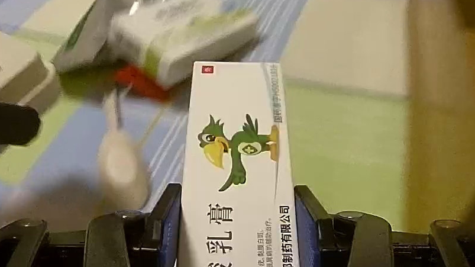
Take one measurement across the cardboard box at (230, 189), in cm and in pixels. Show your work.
Real span ≈ 3.4 cm
Endpoints: (182, 189), (292, 189)
Apparent span = 292 - 182 = 110 px
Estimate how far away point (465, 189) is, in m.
0.150
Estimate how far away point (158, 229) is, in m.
0.101
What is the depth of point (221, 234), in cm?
12.5
